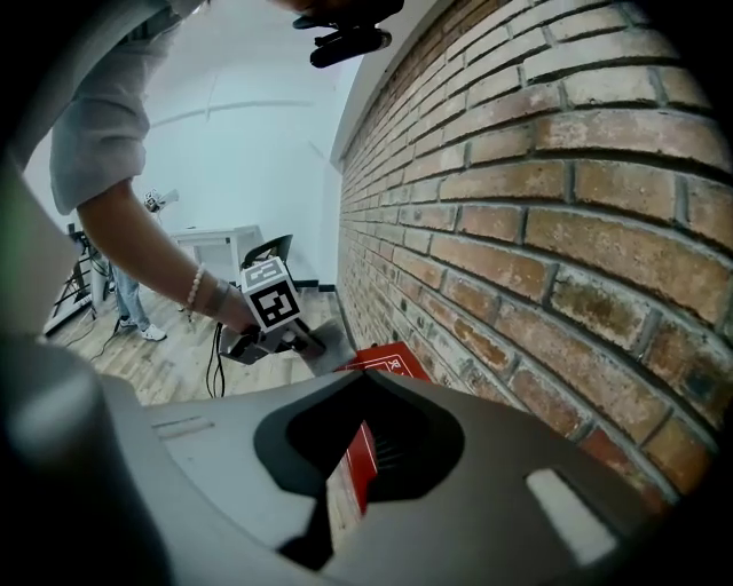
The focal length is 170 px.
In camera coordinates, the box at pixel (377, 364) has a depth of 36 centimeters.
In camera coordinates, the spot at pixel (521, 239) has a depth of 17 centimeters.
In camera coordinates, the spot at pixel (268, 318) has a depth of 21 centimeters.
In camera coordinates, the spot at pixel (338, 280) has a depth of 176 centimeters.
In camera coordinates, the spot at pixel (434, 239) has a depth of 34 centimeters.
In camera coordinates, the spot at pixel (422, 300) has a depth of 39 centimeters.
